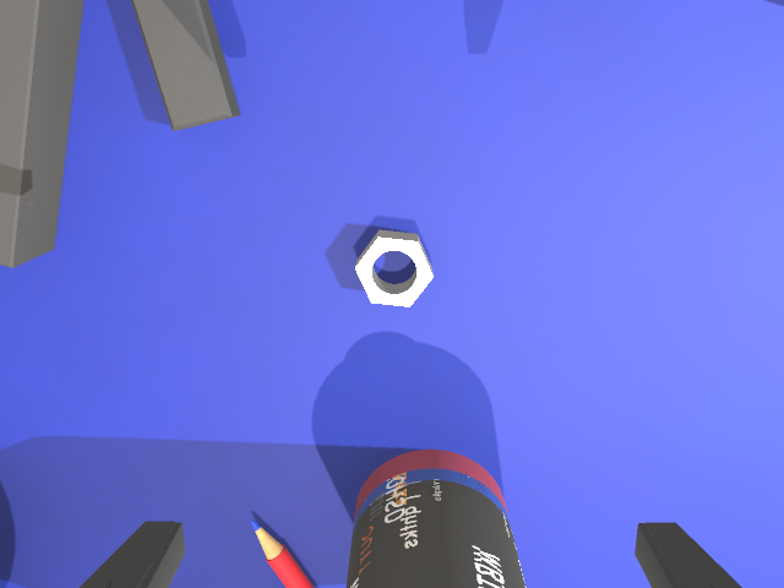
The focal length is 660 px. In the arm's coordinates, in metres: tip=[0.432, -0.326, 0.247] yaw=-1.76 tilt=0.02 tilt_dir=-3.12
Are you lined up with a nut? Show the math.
Nut: pixel (388, 289)
Going straight down, the gripper lands at: (405, 257)
Offset right in the image ≈ -0.006 m
Offset up in the image ≈ -0.009 m
Image right, in the arm's axes = (cos(yaw), sin(yaw)) = (cos(-1.76), sin(-1.76)) = (-0.188, -0.982)
Image up, in the arm's axes = (-sin(yaw), cos(yaw)) = (0.982, -0.188)
Move = offset right · image right + offset up · image up = -0.006 · (-0.188, -0.982) + (-0.009) · (0.982, -0.188) = (-0.008, 0.008) m
New position = tip + move = (0.432, -0.326) + (-0.008, 0.008) = (0.424, -0.318) m
Length of the move = √((-0.008)² + 0.008²) = 0.011 m
Lined up (within 0.02 m)? 0.011 < 0.02, so yes
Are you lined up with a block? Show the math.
Block: pixel (186, 61)
Going straight down, the gripper lands at: (405, 257)
Offset right in the image ≈ -0.074 m
Offset up in the image ≈ 0.073 m
Image right, in the arm's axes = (cos(yaw), sin(yaw)) = (cos(-1.76), sin(-1.76)) = (-0.188, -0.982)
Image up, in the arm's axes = (-sin(yaw), cos(yaw)) = (0.982, -0.188)
Move = offset right · image right + offset up · image up = -0.074 · (-0.188, -0.982) + 0.073 · (0.982, -0.188) = (0.086, 0.059) m
New position = tip + move = (0.432, -0.326) + (0.086, 0.059) = (0.518, -0.267) m
Length of the move = √(0.086² + 0.059²) = 0.104 m
Lined up (within 0.02 m)? 0.104 ≥ 0.02, so no
